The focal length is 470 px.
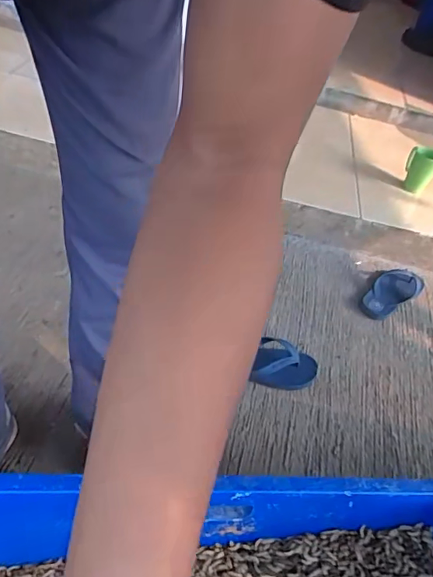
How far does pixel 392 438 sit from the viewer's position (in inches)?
36.62

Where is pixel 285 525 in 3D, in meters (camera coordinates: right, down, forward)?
(0.070, 0.242, 0.453)

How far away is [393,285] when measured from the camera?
1.32 metres

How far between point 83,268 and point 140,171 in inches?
6.14

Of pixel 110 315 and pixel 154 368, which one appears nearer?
pixel 154 368

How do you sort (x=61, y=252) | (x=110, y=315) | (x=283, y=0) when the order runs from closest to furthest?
(x=283, y=0) < (x=110, y=315) < (x=61, y=252)

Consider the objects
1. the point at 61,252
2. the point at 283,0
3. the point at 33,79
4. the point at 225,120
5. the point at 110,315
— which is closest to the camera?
the point at 283,0

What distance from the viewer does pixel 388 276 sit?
1323 mm

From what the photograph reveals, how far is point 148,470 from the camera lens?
0.18m

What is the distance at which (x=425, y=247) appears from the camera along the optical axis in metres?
1.42

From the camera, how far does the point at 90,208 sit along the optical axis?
0.51m

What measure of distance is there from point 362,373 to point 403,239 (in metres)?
0.54

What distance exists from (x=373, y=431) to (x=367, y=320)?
327mm

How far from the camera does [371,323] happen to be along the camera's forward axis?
1182mm

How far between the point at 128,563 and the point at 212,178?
6.38 inches

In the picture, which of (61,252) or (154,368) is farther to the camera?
(61,252)

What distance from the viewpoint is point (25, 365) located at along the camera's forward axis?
906 mm

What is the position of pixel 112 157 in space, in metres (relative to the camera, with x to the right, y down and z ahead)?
(-0.105, -0.127, 0.481)

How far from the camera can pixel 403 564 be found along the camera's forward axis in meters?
0.45

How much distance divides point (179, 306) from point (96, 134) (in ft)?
1.07

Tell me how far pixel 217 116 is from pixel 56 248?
110.9 centimetres

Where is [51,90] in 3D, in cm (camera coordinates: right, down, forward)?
(-16.5, -19.3, 48.5)

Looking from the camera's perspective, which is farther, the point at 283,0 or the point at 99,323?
the point at 99,323
